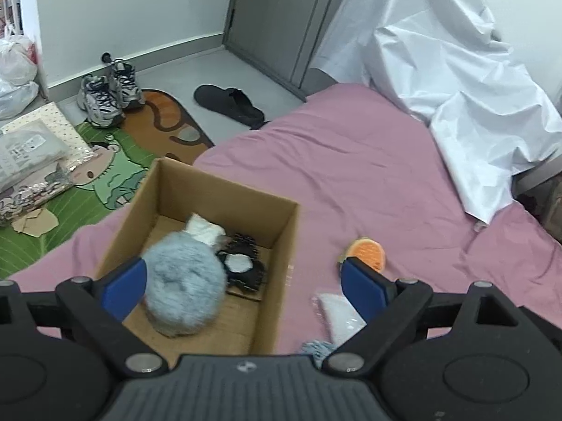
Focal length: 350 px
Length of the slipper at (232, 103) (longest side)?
11.6 inches
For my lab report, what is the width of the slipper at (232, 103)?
4.6 inches
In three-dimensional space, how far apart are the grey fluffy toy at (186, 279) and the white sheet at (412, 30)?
28.8 inches
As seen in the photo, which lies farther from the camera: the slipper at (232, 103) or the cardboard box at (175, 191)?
The slipper
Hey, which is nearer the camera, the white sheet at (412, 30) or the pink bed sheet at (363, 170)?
The pink bed sheet
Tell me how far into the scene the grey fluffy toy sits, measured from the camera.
11.8 inches
